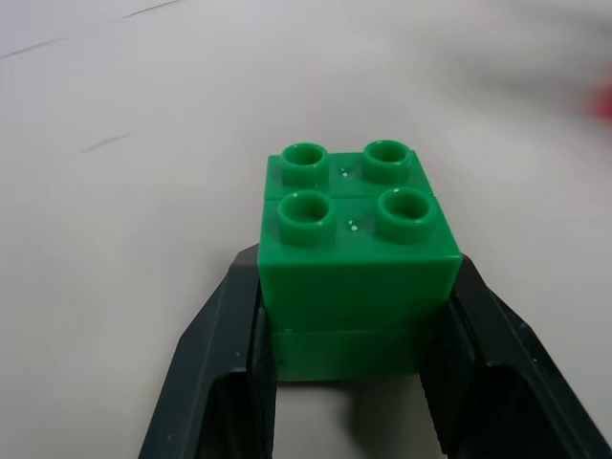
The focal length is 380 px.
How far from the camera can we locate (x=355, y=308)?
6.8 cm

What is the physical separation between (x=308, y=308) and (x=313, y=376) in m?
0.024

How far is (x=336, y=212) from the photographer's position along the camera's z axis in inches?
2.83

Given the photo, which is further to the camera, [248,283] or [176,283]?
[176,283]

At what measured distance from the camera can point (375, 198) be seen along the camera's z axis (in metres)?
0.075

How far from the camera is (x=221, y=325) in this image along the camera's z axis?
0.202 feet

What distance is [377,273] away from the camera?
6.4 centimetres

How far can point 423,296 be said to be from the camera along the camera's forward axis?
6.7 cm

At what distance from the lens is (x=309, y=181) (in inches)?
3.06

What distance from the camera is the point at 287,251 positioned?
0.211 feet

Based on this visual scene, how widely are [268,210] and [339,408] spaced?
4.6 centimetres

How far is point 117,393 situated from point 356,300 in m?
0.064

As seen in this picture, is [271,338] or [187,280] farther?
[187,280]

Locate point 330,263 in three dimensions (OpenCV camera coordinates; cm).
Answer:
(0.4, 0.5, 6.2)

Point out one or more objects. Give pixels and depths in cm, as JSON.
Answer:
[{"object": "green cube", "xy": [356, 250], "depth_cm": 6.4}]

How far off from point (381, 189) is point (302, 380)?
0.044 metres

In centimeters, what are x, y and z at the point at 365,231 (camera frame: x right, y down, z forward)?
(1.1, 0.0, 6.8)

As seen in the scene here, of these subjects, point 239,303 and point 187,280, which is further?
point 187,280
